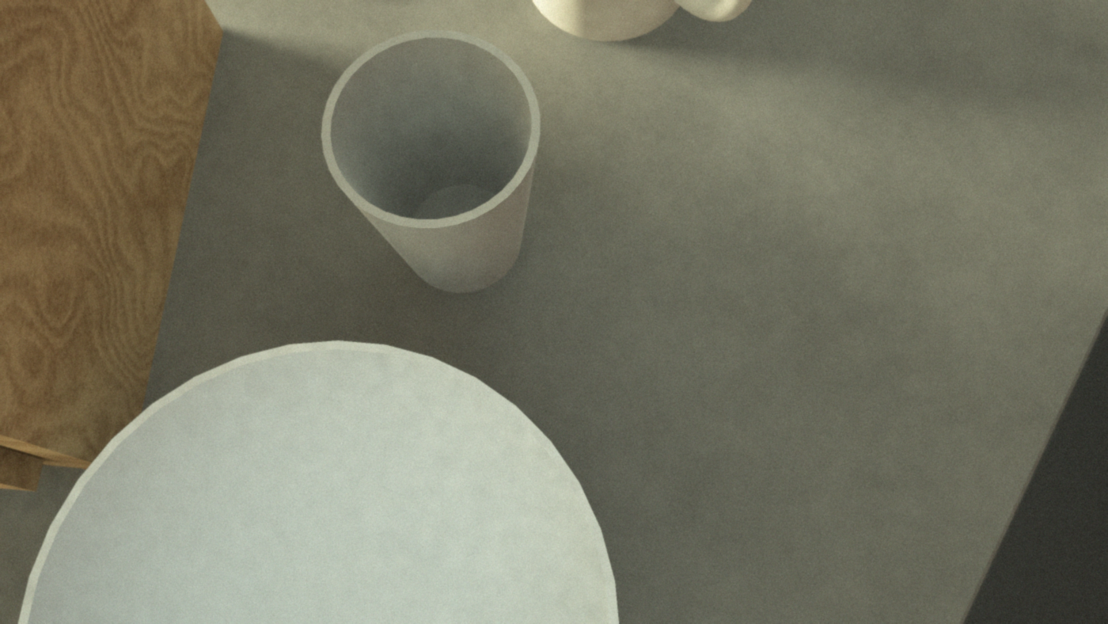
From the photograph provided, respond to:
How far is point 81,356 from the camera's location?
355 millimetres

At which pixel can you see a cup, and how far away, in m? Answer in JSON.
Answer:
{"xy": [438, 152], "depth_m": 0.404}

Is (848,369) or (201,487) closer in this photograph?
(201,487)

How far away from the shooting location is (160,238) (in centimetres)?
41.1

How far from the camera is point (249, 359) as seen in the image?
0.338m

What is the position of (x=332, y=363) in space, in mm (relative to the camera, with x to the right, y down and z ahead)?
(-79, 18, 351)

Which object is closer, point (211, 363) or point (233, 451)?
point (233, 451)

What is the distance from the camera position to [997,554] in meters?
1.052

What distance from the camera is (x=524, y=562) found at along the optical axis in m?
0.370

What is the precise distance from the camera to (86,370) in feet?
1.181

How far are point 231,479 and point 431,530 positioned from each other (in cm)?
7.8

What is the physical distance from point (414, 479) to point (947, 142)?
27.2 centimetres

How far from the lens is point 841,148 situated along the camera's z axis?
437mm

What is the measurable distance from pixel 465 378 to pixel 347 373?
5.0 cm

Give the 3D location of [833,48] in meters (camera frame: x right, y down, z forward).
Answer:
(0.127, -0.120, 0.451)

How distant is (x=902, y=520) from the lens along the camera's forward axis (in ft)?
1.280

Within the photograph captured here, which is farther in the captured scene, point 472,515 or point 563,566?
point 472,515

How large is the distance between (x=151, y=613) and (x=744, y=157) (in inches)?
11.82
